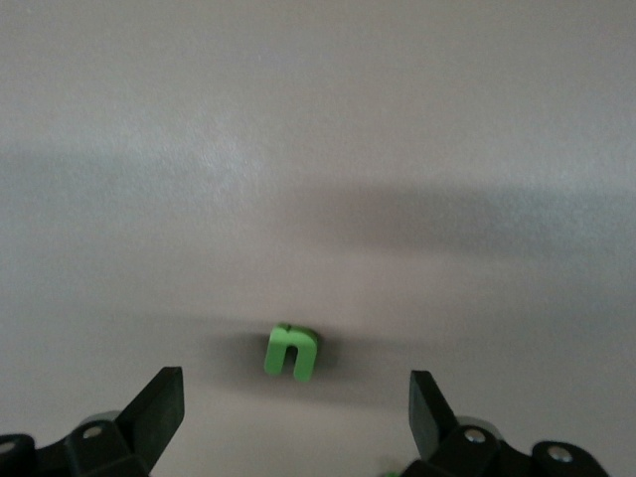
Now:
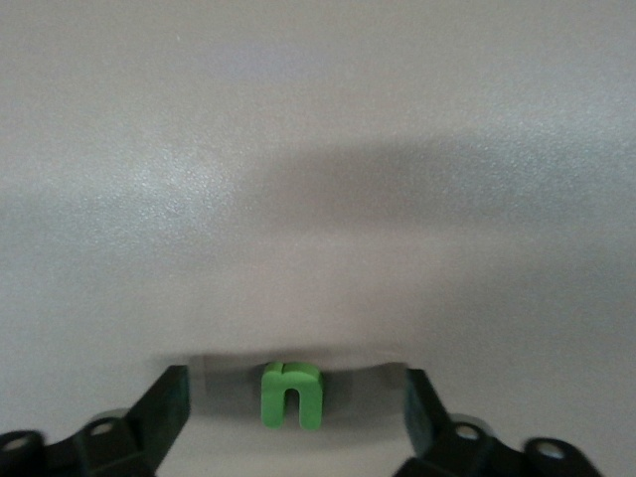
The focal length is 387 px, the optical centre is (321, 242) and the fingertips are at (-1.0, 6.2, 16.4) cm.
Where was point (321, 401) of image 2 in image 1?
[314, 359]
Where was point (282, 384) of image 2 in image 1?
[287, 340]
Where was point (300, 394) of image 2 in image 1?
[299, 351]
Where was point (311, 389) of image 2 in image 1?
[308, 349]
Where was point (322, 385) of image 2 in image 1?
[317, 346]
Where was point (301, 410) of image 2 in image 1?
[297, 365]
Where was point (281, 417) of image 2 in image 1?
[281, 367]
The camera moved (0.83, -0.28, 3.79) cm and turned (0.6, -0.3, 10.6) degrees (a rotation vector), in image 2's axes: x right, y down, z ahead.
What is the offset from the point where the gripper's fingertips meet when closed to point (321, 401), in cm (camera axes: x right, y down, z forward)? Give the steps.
In image 1: (314, 359)
Lens distortion: small
With the camera's turn undone = (314, 359) rotated by (-0.6, 0.3, -10.6) degrees = (338, 363)
Shift in y = 363 - 401 = -38 px
Pixels from centre = 363 - 242 = 121 px
Depth = (focal length * move down - pixels from centre * move ahead) / shift = (387 * (-0.28) - 121 * 3.79) / (-38) = (-108.36 - 458.59) / (-38) = -566.95 / (-38) = 14.9 cm
Right of the camera = (x - centre x) * depth / focal length = (321 - 321) * 14.9 / 387 = 0.0 cm
Down from the camera = (y - centre y) * depth / focal length = (401 - 242) * 14.9 / 387 = 6.1 cm
From the fingertips = (right, down, depth) - fingertips = (0.0, 6.1, 14.9) - (-1.0, 6.2, 16.4) = (1.0, -0.1, -1.5) cm
If I closed now, would that point be between the fingertips? yes
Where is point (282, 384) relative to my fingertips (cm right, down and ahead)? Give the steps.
In image 1: (287, 340)
Lens distortion: small
With the camera's turn undone = (287, 340) rotated by (-0.6, 0.3, -10.6) degrees = (308, 349)
Shift in y = 349 - 384 = -35 px
Pixels from centre = 349 - 242 = 107 px
Depth = (focal length * move down - pixels from centre * move ahead) / shift = (387 * (-0.28) - 107 * 3.79) / (-35) = (-108.36 - 405.53) / (-35) = -513.89 / (-35) = 14.7 cm
Right of the camera = (x - centre x) * depth / focal length = (282 - 321) * 14.7 / 387 = -1.5 cm
Down from the camera = (y - centre y) * depth / focal length = (384 - 242) * 14.7 / 387 = 5.4 cm
From the fingertips = (right, down, depth) - fingertips = (-1.5, 5.4, 14.7) - (-1.0, 6.2, 16.4) = (-0.5, -0.8, -1.7) cm
If I closed now, would that point be between the fingertips? yes
